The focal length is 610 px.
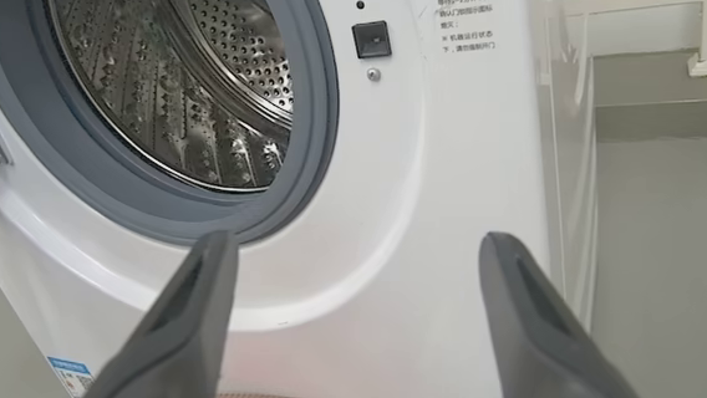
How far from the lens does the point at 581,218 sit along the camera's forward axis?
1.768ft

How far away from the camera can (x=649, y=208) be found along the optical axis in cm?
83.5

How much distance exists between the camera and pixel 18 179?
21.44 inches

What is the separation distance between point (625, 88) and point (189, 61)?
0.69 meters

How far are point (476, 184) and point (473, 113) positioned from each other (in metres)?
0.05

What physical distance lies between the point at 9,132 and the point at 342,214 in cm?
31.1

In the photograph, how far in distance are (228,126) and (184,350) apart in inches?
27.19

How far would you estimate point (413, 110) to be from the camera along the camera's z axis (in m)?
0.36

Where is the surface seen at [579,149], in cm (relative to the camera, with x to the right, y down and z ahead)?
(18.6, -4.1, 50.2)

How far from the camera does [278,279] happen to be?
489mm

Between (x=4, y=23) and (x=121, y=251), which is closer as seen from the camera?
(x=4, y=23)

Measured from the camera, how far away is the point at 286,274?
482mm

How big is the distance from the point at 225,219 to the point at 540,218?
23.9cm

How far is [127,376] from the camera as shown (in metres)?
0.07

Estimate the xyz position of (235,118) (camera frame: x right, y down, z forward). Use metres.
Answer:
(-0.147, -0.100, 0.750)

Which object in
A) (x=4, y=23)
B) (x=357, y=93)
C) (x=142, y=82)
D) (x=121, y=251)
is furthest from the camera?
(x=142, y=82)

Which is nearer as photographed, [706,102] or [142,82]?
[142,82]

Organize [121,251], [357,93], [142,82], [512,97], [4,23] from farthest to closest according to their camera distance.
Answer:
[142,82]
[121,251]
[4,23]
[357,93]
[512,97]

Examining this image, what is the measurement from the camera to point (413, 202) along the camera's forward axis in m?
0.38

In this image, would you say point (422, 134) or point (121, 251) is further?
point (121, 251)

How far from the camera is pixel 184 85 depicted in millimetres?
733

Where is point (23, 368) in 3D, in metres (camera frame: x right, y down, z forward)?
(-0.473, 0.243, 0.870)

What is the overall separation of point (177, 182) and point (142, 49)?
0.24m
